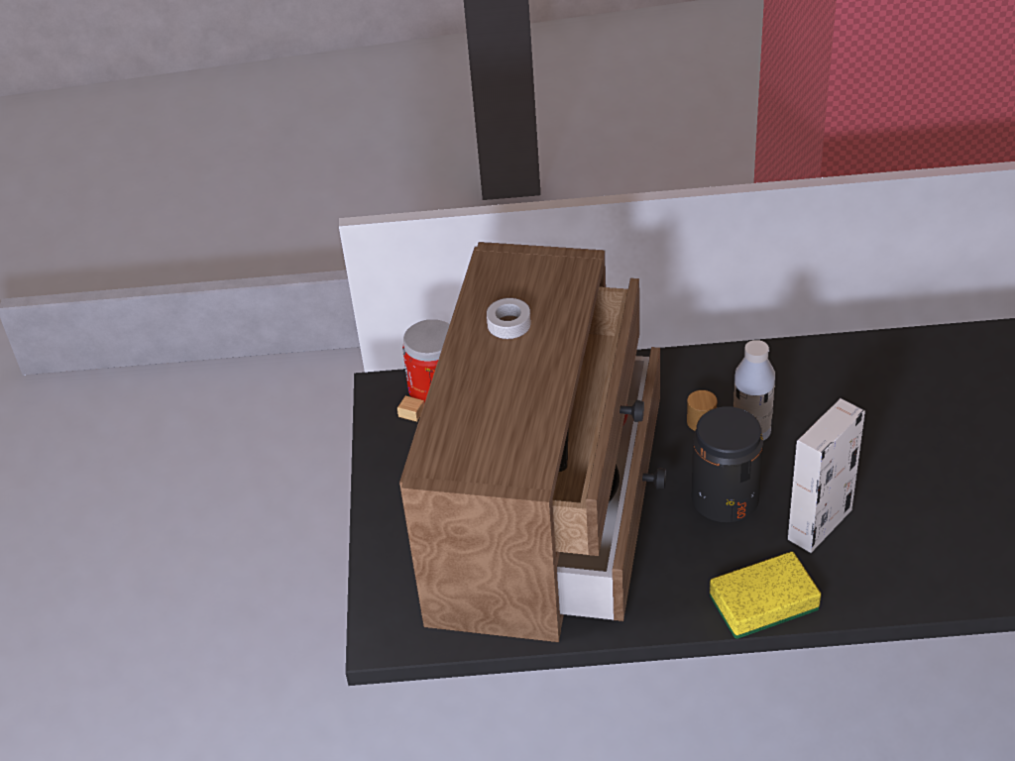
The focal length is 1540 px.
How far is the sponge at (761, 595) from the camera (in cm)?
189.3
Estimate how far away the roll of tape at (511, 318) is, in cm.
190.7
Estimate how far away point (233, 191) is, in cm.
409.7
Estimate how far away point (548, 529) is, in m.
1.716
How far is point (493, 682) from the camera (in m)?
2.913
